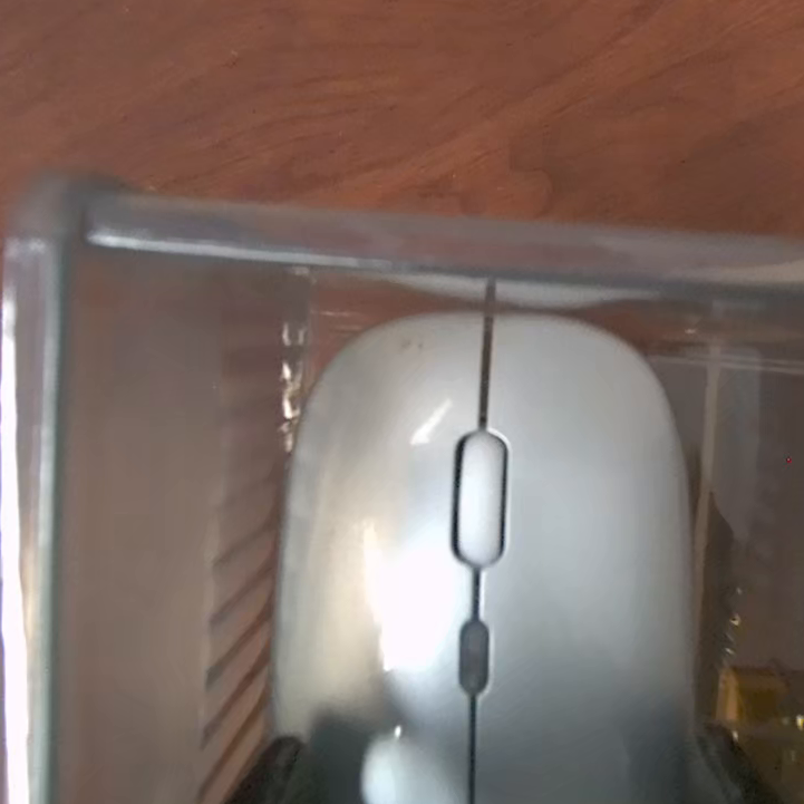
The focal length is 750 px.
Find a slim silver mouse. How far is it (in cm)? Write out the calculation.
Position in the image: (434, 601)
Endpoints: (274, 672), (690, 672)
Span in pixels = 690 - 274 = 416 px
True span: about 5.1 cm
Distance from the camera = focal length * true span / span in pixels = 750 * 5.1 / 416 = 9.2 cm
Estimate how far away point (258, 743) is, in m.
0.125
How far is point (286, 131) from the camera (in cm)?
26.8
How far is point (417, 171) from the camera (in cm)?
27.0
